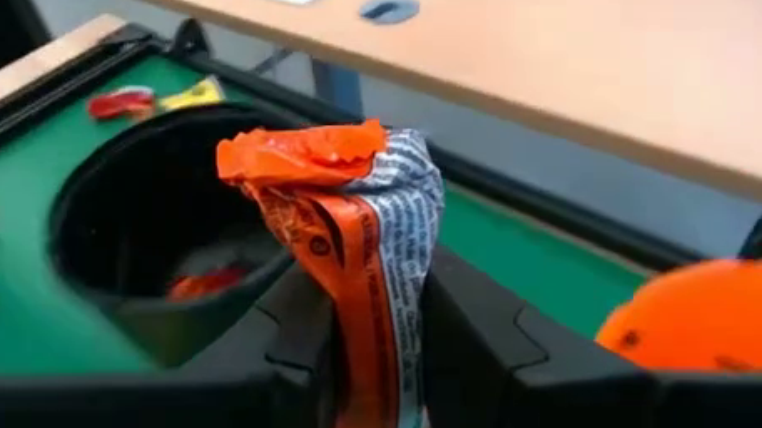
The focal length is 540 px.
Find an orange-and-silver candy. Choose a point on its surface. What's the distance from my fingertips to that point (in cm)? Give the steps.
Where the fingertips would meet: pixel (376, 261), depth ≈ 10.9 cm
Orange-and-silver candy: pixel (358, 233), depth ≈ 8.0 cm
Ahead = object depth − fingertip depth = 8.0 − 10.9 = -2.9 cm
Right of the fingertips ≈ -0.5 cm
Down from the fingertips ≈ -0.9 cm
Distance = √(ahead² + right² + down²) = √((-2.9)² + (-0.5)² + (-0.9)²) = 3.1 cm
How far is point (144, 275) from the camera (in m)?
0.412
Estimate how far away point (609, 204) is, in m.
0.440
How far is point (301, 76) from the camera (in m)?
0.663
